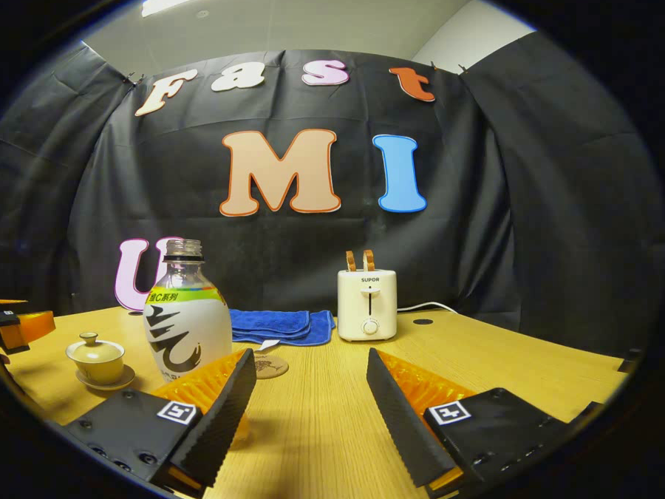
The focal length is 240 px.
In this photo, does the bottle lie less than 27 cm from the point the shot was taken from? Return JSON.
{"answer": true}

